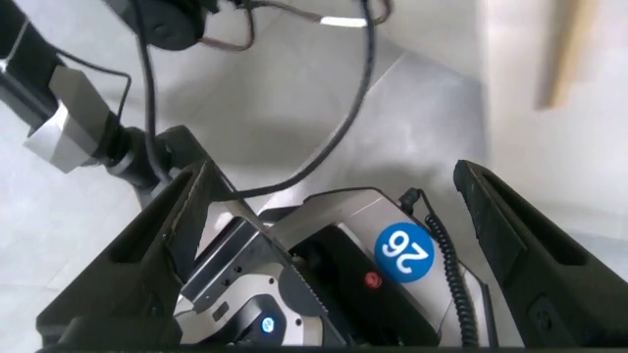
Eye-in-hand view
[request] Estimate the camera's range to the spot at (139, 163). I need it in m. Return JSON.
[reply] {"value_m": 0.479}
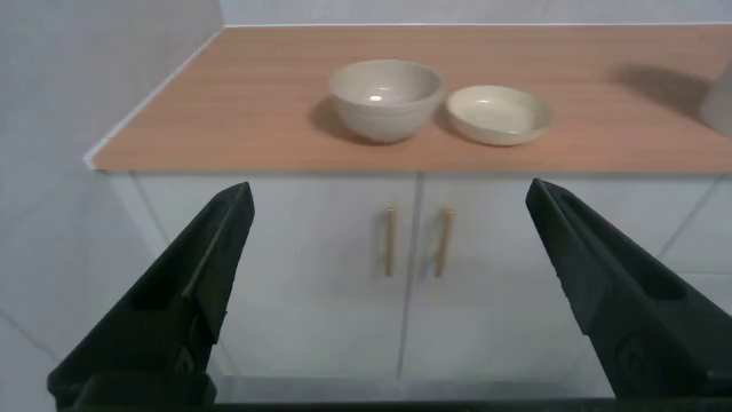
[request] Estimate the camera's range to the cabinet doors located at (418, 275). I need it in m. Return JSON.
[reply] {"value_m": 0.647}
